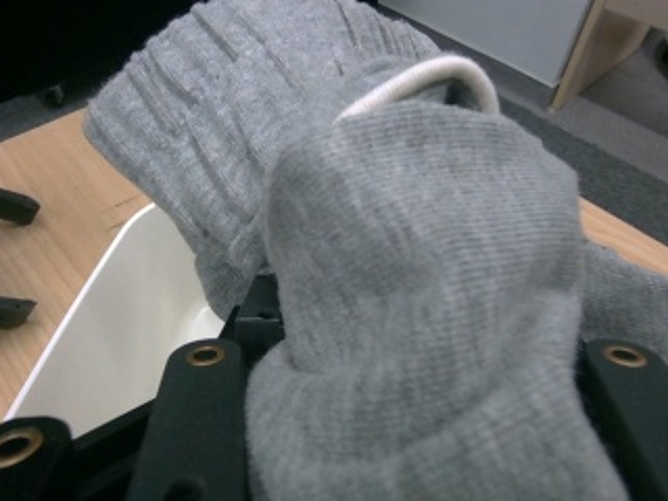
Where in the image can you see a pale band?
(420, 80)

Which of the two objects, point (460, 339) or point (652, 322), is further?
point (652, 322)

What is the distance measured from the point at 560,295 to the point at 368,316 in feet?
0.10

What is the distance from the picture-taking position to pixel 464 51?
157.4 centimetres

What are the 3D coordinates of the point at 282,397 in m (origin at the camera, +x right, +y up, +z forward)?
(-0.007, -0.022, 0.067)

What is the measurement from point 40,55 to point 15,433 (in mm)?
1537

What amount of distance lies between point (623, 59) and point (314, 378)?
1.99 m

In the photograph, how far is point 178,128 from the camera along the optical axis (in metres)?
0.11

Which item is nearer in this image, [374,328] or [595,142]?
[374,328]

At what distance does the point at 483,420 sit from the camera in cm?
5.5

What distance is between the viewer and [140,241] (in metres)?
0.25

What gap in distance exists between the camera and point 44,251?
350 mm

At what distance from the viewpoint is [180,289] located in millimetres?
296

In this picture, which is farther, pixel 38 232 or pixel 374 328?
pixel 38 232

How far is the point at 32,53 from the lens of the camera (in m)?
1.25

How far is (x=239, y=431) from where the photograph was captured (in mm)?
62

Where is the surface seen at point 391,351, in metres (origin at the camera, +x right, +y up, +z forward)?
(0.008, -0.014, 0.061)

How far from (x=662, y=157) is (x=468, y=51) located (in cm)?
70.6
